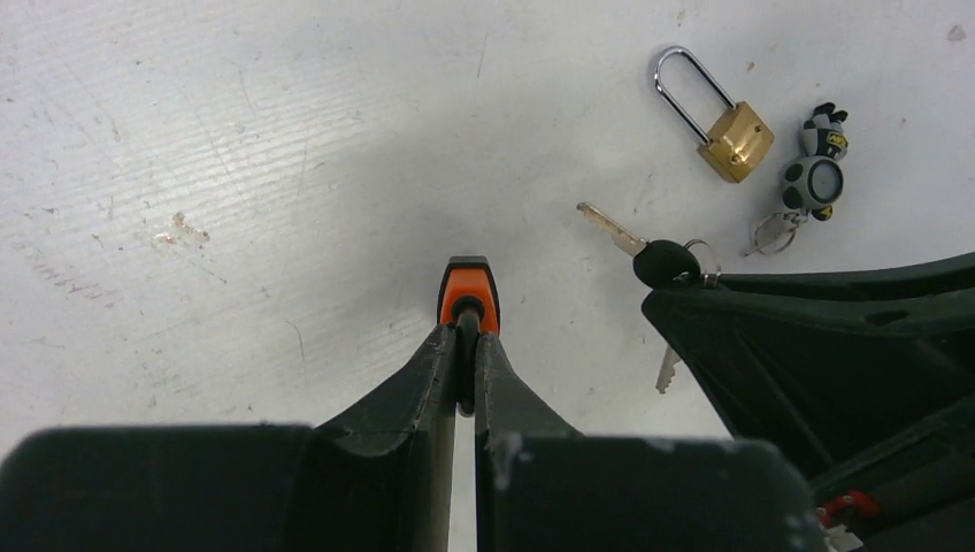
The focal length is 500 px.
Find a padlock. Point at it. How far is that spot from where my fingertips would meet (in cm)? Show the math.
Where the fingertips would meet: pixel (467, 338), depth: about 14.9 cm
Padlock: pixel (736, 143), depth: about 23.8 cm
Ahead = object depth - fingertip depth = 23.8 - 14.9 = 8.9 cm
Right of the fingertips: about 12.6 cm
Down from the fingertips: about -8.4 cm
Total distance = sqrt(ahead^2 + right^2 + down^2) = sqrt(8.9^2 + 12.6^2 + (-8.4)^2) = 17.6 cm
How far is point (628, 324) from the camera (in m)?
0.259
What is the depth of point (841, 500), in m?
0.139
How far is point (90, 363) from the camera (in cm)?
20.1
